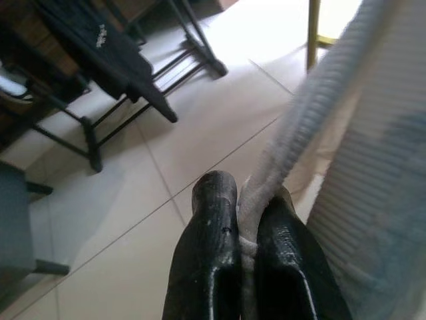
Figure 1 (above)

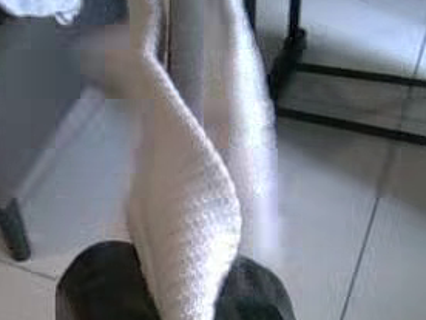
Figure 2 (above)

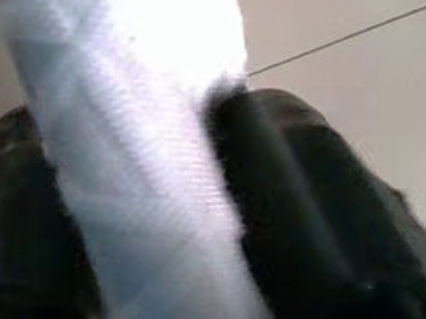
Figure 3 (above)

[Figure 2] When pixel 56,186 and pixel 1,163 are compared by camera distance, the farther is pixel 56,186.
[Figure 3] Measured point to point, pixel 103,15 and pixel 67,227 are 2.1 cm apart.
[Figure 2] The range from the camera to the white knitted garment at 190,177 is 7.4 cm.
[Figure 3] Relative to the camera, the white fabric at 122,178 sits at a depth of 6.1 cm.
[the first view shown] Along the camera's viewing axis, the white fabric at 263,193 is 6.7 cm out.
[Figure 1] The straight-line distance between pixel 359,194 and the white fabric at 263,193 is 3.9 cm.
